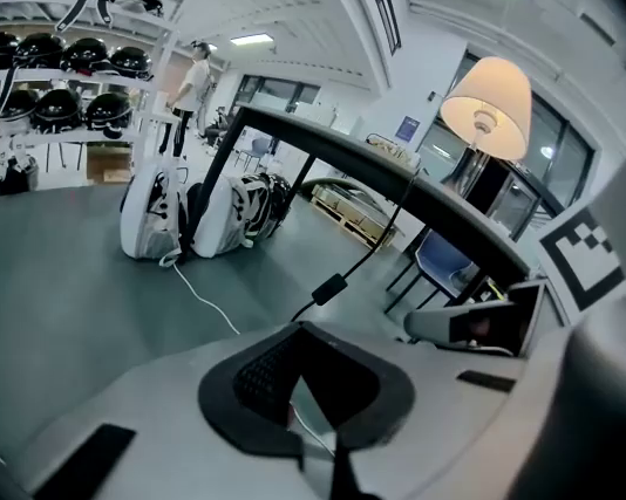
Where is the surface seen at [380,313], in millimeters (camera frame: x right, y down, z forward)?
(490, 460, 1234)

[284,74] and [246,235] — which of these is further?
[284,74]

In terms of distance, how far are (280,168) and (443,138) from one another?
329.0 cm

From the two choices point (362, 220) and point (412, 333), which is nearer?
point (412, 333)

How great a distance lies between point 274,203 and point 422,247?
3.941 ft

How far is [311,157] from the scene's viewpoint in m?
0.91

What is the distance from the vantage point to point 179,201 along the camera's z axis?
1.986 ft

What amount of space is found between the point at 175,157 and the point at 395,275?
10.790 feet

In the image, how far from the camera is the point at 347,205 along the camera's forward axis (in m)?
2.32

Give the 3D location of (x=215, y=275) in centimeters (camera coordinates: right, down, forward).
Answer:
(-47.0, 13.1, 78.2)

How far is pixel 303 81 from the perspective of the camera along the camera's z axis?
3.21 metres

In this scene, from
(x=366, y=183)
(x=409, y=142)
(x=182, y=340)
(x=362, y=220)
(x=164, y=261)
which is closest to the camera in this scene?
(x=366, y=183)

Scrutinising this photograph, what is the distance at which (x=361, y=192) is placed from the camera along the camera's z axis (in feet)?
7.41

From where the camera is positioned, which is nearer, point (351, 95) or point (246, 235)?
point (246, 235)

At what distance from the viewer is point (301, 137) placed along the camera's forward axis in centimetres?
38.0

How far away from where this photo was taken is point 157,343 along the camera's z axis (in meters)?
0.43

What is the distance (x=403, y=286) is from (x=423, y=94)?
3.45 meters

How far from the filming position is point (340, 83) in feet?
9.36

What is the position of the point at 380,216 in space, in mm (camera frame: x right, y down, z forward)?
(885, -435, 2240)

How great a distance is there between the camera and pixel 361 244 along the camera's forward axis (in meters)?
2.21

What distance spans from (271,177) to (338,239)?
3.480 ft

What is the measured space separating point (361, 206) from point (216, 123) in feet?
14.90

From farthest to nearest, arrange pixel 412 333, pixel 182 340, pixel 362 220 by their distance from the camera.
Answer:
pixel 362 220
pixel 182 340
pixel 412 333
